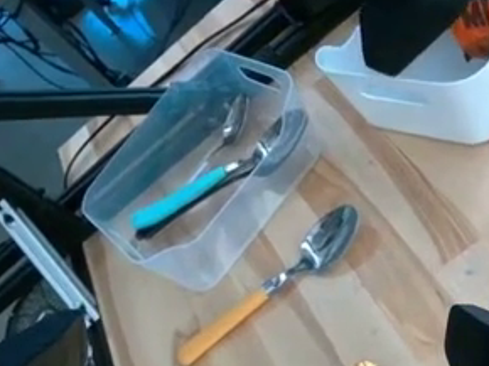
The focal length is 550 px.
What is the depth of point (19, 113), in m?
0.492
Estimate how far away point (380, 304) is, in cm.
39.4
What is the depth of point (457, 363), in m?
0.104
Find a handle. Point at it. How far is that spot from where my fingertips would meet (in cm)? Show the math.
Where the fingertips would meet: at (280, 337), depth ≈ 10.9 cm
Handle: at (206, 338), depth ≈ 45.9 cm
Forward = object depth − fingertip depth = 45.9 − 10.9 = 35.0 cm
Right of the fingertips ≈ -2.8 cm
Down from the fingertips ≈ 6.0 cm
Straight-line distance = √(forward² + right² + down²) = √(35.0² + (-2.8)² + 6.0²) = 35.6 cm
